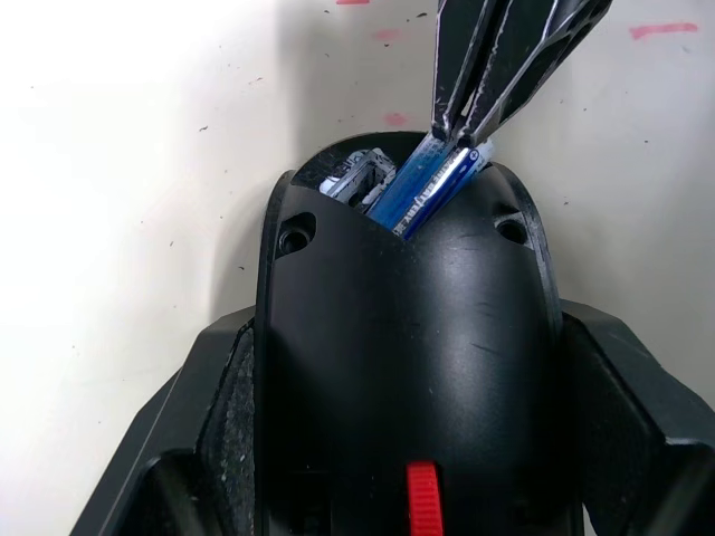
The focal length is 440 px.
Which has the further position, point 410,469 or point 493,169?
point 493,169

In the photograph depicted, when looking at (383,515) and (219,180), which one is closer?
(383,515)

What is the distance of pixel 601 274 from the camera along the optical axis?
0.361 ft

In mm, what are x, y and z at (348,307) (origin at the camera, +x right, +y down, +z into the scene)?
(-2, 7, 79)

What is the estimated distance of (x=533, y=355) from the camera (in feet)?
0.255

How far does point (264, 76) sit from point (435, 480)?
0.127 m

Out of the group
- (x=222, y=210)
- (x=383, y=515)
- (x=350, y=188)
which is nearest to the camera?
(x=383, y=515)

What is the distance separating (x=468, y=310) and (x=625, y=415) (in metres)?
0.029

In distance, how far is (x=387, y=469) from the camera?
7.0 cm

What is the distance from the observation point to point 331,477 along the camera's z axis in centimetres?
7.0

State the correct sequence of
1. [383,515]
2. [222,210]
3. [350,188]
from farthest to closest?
[222,210] > [350,188] > [383,515]

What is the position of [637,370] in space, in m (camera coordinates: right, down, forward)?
(0.041, 0.016, 0.065)

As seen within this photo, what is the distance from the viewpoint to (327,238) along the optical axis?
85mm

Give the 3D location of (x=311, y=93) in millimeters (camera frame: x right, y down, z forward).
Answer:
(-15, -54, 138)

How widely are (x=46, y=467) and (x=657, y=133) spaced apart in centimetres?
18.0

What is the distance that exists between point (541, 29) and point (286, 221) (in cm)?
5.6

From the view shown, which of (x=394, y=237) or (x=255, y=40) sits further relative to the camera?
(x=255, y=40)

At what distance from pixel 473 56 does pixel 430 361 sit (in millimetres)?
54

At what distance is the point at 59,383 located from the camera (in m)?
0.105

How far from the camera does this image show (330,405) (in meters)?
0.073

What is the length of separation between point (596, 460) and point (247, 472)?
5.5cm

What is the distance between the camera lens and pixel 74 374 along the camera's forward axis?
0.106m

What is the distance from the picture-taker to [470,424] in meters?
0.073
